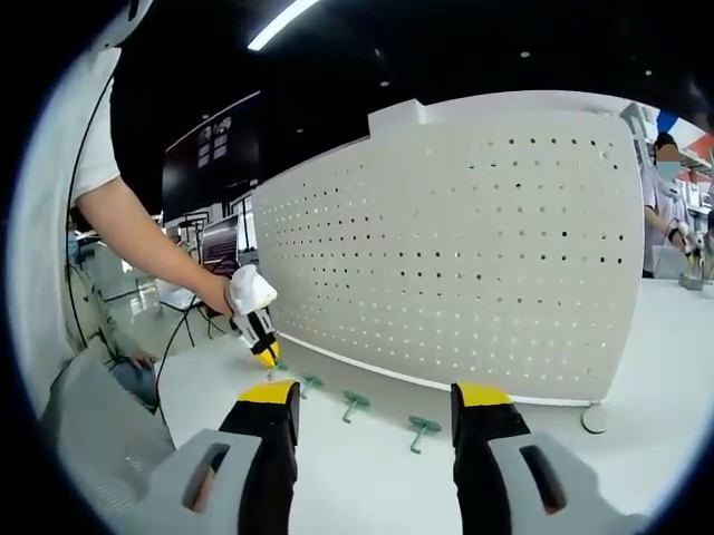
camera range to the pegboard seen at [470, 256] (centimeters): 26
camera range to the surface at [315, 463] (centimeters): 20
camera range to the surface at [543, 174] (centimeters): 19
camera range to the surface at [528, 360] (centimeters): 24
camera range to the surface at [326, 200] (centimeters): 37
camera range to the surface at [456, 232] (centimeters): 26
